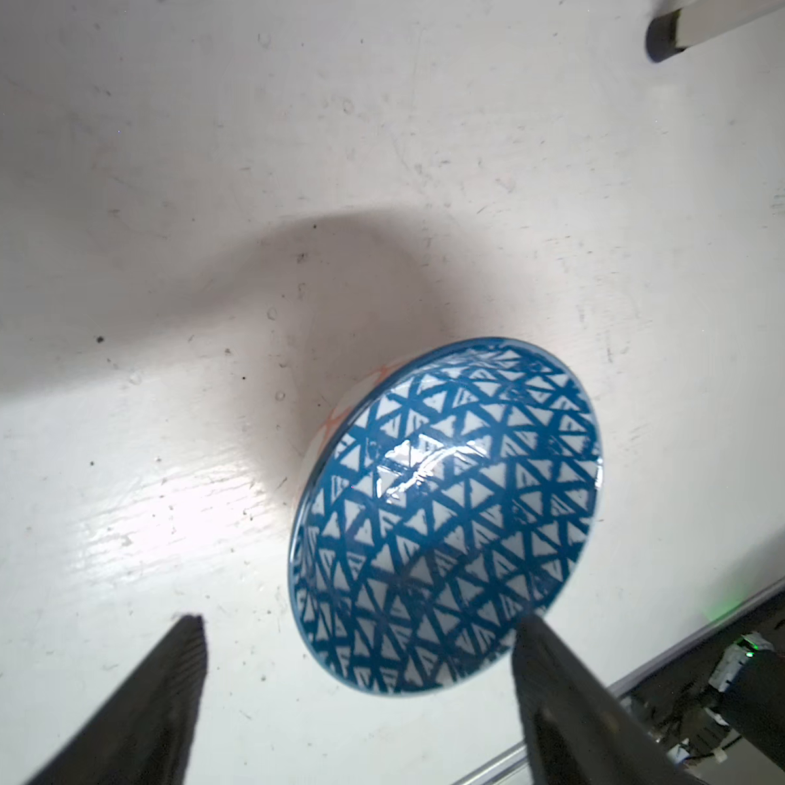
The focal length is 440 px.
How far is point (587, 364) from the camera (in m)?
0.223
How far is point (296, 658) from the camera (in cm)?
20.0
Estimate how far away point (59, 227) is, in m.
0.130
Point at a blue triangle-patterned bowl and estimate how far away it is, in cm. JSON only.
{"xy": [445, 517], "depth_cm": 18.8}
